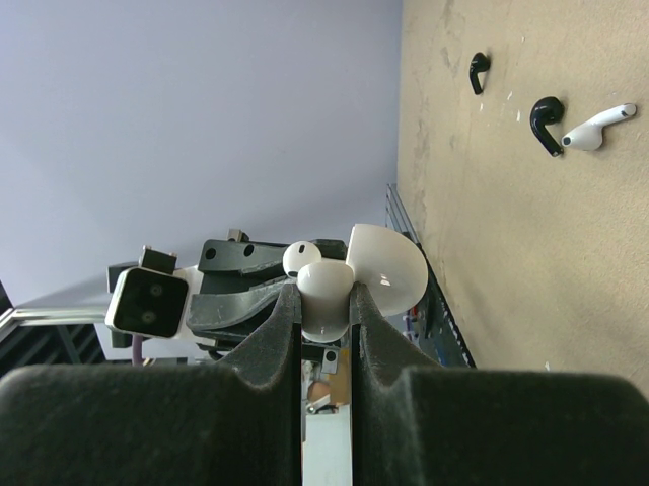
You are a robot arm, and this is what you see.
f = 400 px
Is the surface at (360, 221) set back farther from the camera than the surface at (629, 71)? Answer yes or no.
Yes.
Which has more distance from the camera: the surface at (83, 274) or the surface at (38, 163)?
The surface at (83, 274).
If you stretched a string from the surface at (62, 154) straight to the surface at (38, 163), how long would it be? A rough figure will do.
~2 inches.
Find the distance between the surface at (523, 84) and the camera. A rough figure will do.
~10 inches.
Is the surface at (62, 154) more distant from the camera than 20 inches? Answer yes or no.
Yes.
